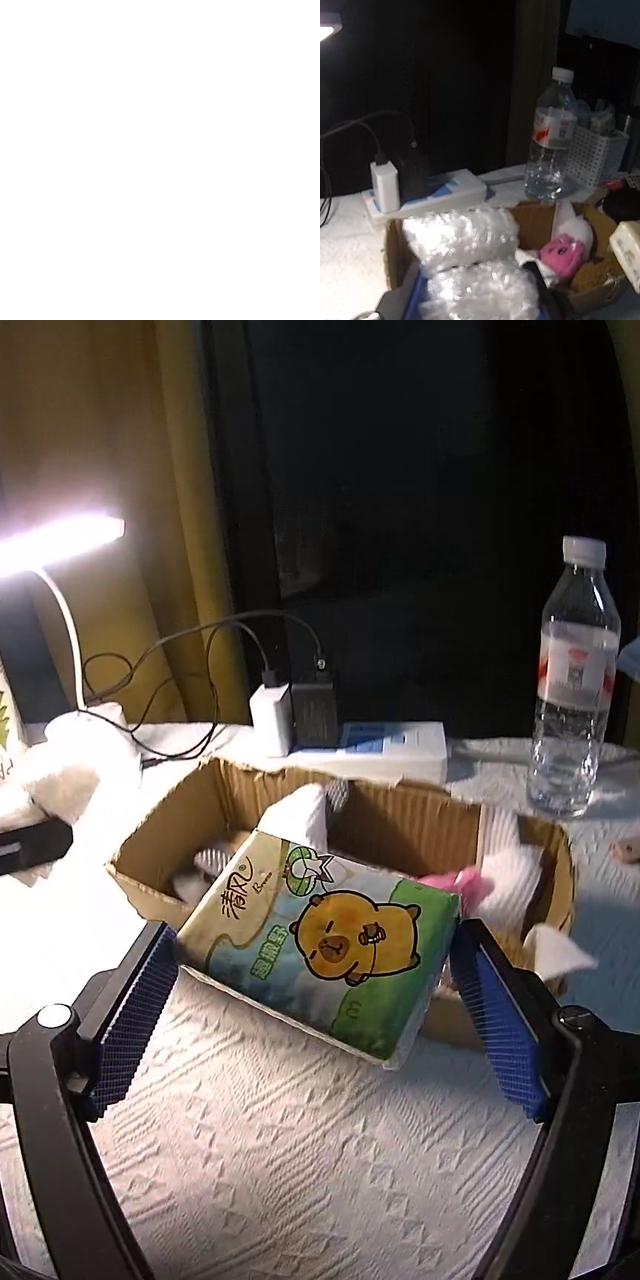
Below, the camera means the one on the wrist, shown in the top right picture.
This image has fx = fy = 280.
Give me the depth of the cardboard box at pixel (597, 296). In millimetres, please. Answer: It's roughly 226mm from the lens.
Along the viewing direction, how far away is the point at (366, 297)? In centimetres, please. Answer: 24.7cm.
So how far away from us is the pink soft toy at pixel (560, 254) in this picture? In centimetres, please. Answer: It's about 27.0cm away.
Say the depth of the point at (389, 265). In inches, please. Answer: It's roughly 8.8in from the lens.
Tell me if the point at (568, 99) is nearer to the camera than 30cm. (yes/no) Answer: No
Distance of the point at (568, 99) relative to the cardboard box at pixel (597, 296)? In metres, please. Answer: It's about 0.279m.
